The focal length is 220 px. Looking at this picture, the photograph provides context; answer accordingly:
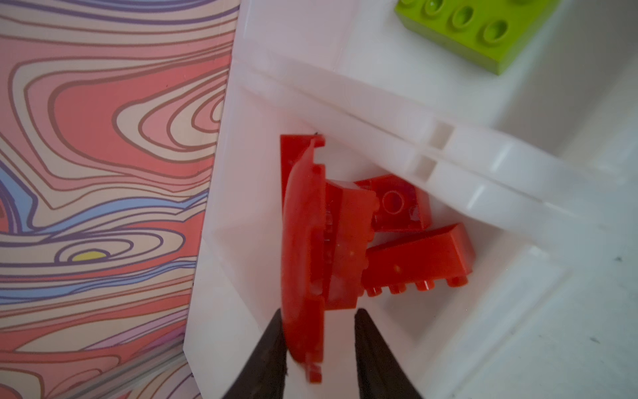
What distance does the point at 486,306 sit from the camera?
8.8cm

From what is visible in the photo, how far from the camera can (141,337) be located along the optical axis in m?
0.43

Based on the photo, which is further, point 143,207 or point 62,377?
point 62,377

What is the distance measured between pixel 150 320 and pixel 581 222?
1.924ft

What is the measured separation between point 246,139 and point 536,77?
250 millimetres

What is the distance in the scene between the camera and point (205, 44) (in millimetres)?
287

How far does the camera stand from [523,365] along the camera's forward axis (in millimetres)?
117

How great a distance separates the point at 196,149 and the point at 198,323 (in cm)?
28.8

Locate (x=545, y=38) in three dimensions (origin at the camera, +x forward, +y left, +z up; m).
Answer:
(0.102, -0.103, 0.067)

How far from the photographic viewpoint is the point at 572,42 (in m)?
0.10

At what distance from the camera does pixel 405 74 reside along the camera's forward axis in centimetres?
14.1

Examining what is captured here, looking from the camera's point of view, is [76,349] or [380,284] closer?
[380,284]

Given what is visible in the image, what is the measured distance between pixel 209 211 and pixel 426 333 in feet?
1.03

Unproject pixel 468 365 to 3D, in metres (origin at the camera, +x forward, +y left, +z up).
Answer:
(0.099, -0.066, -0.070)

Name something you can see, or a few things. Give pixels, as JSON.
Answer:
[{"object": "red arch", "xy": [300, 242]}, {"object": "end container", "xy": [242, 173]}]

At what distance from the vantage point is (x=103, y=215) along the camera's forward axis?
0.985 ft

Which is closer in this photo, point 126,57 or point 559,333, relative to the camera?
point 559,333

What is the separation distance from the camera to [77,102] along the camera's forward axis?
0.24 meters
